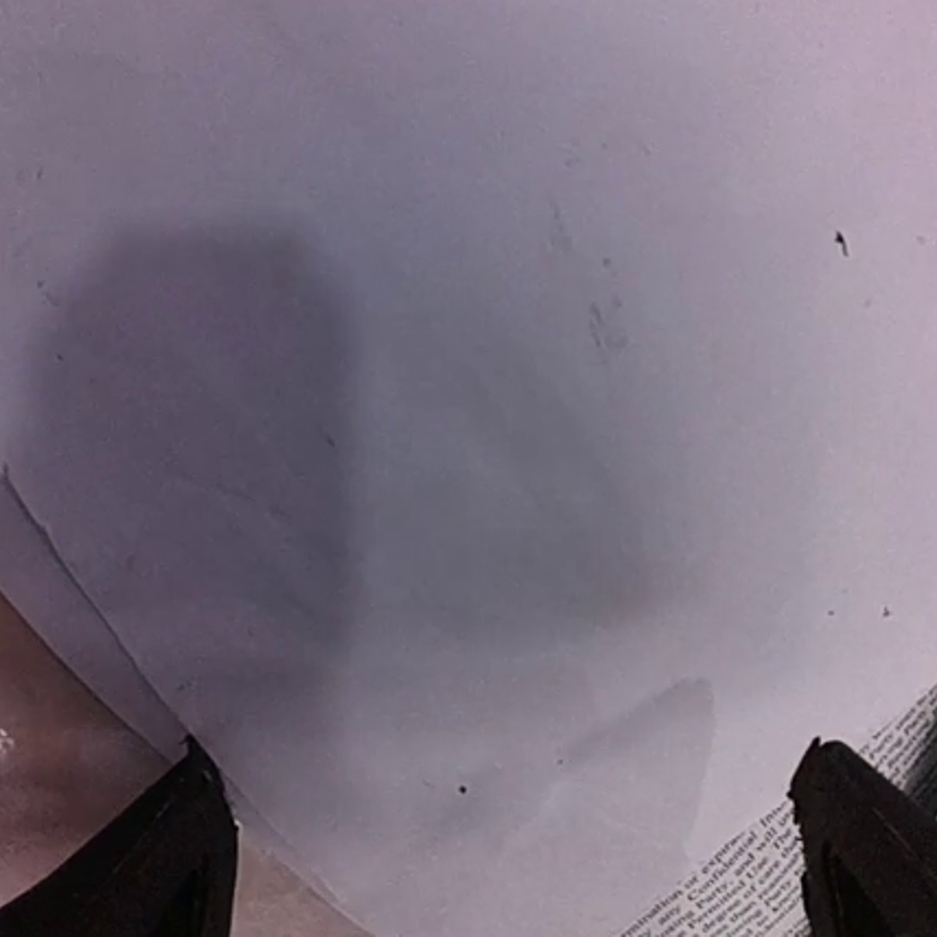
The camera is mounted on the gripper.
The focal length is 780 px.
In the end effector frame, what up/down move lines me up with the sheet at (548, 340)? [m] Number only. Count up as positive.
+0.049
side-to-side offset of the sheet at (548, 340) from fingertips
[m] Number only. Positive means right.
+0.005
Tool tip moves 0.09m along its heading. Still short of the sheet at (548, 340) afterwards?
no
